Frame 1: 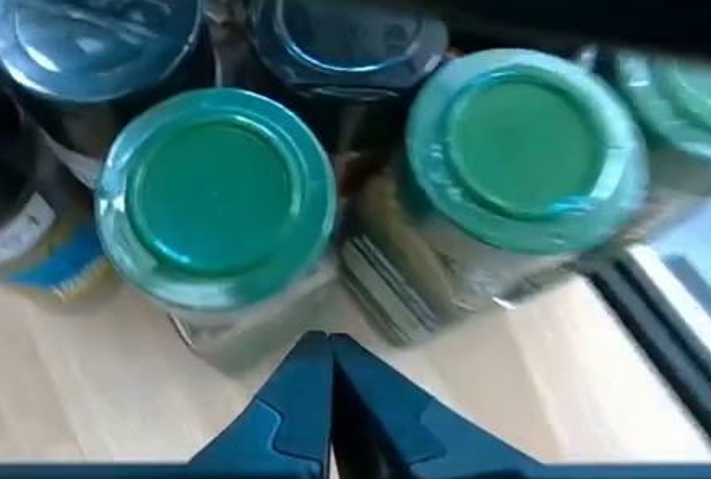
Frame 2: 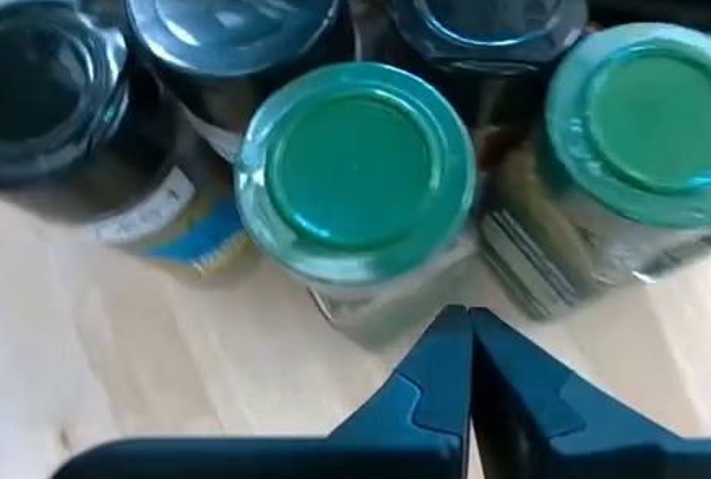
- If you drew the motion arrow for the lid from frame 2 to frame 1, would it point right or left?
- Left.
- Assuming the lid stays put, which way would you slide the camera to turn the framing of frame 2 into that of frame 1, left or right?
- Right.
